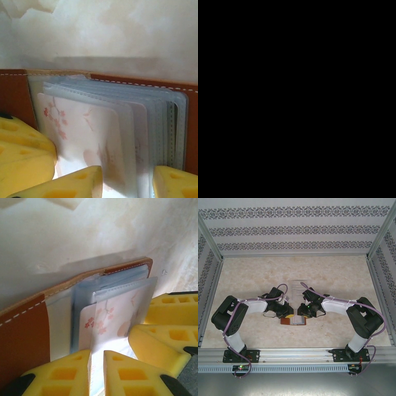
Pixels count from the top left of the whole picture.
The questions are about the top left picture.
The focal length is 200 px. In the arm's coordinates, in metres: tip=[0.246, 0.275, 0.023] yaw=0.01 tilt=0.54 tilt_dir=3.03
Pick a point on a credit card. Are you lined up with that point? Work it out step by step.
Credit card: at (81, 132)
Spot straight below the gripper: (129, 175)
Error right in the image ≈ -0.024 m
Error up in the image ≈ 0.016 m
Image right, in the arm's axes = (cos(yaw), sin(yaw)) = (cos(0.01), sin(0.01)) = (1.000, 0.010)
Image up, in the arm's axes = (-sin(yaw), cos(yaw)) = (-0.010, 1.000)
Move = error right · image right + error up · image up = -0.024 · (1.000, 0.010) + 0.016 · (-0.010, 1.000) = (-0.024, 0.016) m
Target = tip + move = (0.246, 0.275) + (-0.024, 0.016) = (0.222, 0.291) m
Length of the move = √((-0.024)² + 0.016²) = 0.029 m
Lined up (within 0.02 m)? 0.029 ≥ 0.02, so no
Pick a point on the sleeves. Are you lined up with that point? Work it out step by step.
Sleeves: at (161, 121)
Spot straight below the gripper: (129, 175)
Error right in the image ≈ 0.012 m
Error up in the image ≈ 0.029 m
Image right, in the arm's axes = (cos(yaw), sin(yaw)) = (cos(0.01), sin(0.01)) = (1.000, 0.010)
Image up, in the arm's axes = (-sin(yaw), cos(yaw)) = (-0.010, 1.000)
Move = error right · image right + error up · image up = 0.012 · (1.000, 0.010) + 0.029 · (-0.010, 1.000) = (0.012, 0.029) m
Target = tip + move = (0.246, 0.275) + (0.012, 0.029) = (0.258, 0.304) m
Length of the move = √(0.012² + 0.029²) = 0.031 m
Lined up (within 0.02 m)? 0.031 ≥ 0.02, so no
